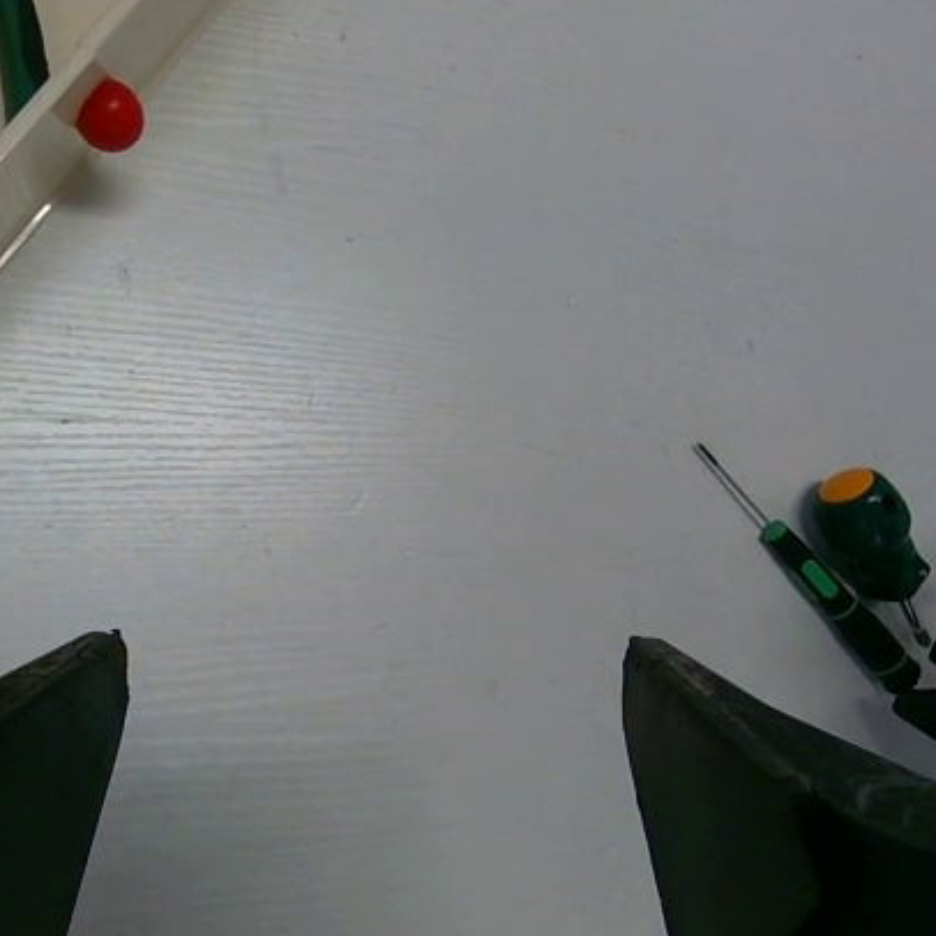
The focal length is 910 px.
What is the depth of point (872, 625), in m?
0.387
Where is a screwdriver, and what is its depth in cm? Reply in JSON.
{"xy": [851, 621], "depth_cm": 38.6}
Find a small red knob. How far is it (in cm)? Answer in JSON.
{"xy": [109, 121], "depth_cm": 25.0}
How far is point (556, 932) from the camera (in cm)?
33.9
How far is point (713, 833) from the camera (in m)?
0.105
